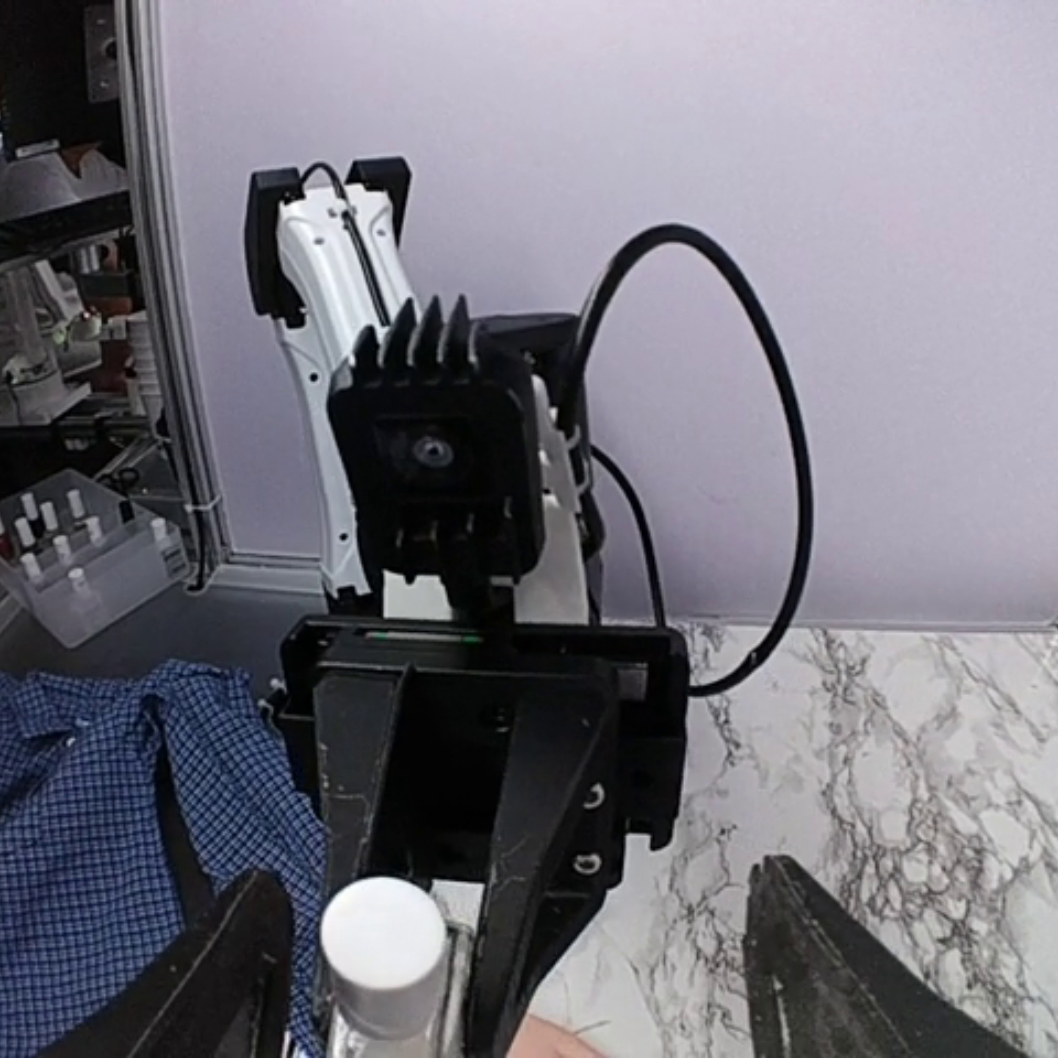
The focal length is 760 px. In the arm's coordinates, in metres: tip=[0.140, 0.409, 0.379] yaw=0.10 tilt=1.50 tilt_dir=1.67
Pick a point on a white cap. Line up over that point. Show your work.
White cap: pixel (384, 931)
Where the gripper would land: (514, 1001)
Error right in the picture ≈ -0.017 m
Error up in the picture ≈ -0.007 m, after correcting for the viewing angle (in raw pixels, the point is above the landing spot)
Picture right, in the arm's axes = (cos(yaw), sin(yaw)) = (cos(0.10), sin(0.10)) = (0.995, 0.100)
Picture up, in the arm's axes = (-sin(yaw), cos(yaw)) = (-0.100, 0.995)
Move = error right × picture right + error up × picture up = -0.017 × (0.995, 0.100) + (-0.007) × (-0.100, 0.995) = (-0.016, -0.009) m
Target = tip + move = (0.140, 0.409) + (-0.016, -0.009) = (0.124, 0.400) m
Length of the move = √((-0.016)² + (-0.009)²) = 0.018 m
Lined up before the move (within 0.02 m)? 0.018 < 0.02, so yes
